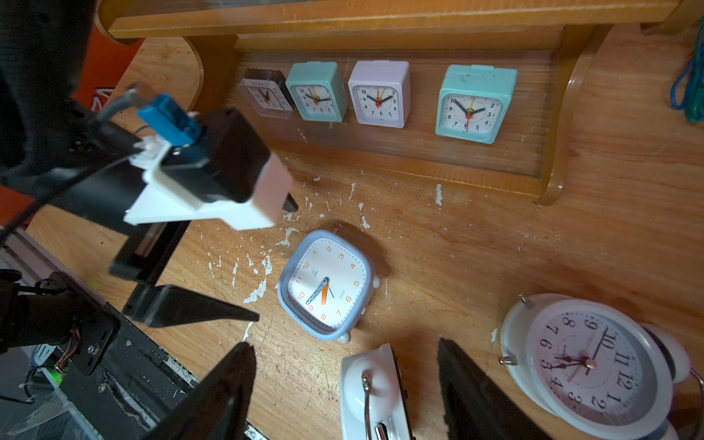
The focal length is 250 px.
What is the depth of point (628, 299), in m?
0.210
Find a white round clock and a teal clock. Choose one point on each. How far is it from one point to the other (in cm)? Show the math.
White round clock: at (583, 359), depth ≈ 17.8 cm
Teal clock: at (477, 89), depth ≈ 21.8 cm
Gap across the image ≈ 20.9 cm
Depth gap = 21.8 - 17.8 = 4.0 cm
Total distance = √(gap across the image² + depth gap²) = √(20.9² + 4.0²) = 21.3 cm
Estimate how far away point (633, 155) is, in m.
0.240
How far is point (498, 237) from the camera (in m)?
0.253
